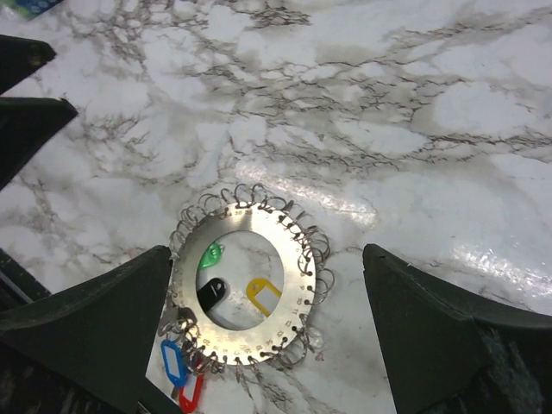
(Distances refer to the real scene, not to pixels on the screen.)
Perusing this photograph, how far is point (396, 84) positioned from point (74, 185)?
0.377 metres

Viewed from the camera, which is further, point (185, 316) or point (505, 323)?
point (185, 316)

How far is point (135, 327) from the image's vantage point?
0.113 m

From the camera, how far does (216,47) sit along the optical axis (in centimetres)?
36.3

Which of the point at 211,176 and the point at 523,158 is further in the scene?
the point at 211,176

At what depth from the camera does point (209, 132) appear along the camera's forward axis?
13.64 inches

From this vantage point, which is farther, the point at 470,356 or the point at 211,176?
the point at 211,176

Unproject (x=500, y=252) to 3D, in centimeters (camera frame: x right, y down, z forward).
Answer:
(15.5, 3.0, 23.4)

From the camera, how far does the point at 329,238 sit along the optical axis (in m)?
0.281

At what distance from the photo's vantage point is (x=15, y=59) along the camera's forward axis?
0.256 meters

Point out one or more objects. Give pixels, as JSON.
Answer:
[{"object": "keyring", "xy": [251, 218]}]

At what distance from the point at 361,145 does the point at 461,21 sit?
0.127 metres

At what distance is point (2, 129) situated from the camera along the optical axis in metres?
0.199

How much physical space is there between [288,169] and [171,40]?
0.739 ft

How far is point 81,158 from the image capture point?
413mm

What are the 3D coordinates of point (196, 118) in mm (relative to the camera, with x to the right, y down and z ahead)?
(-86, -95, 356)

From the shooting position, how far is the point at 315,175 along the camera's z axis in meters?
0.295

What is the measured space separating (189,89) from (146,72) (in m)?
0.073
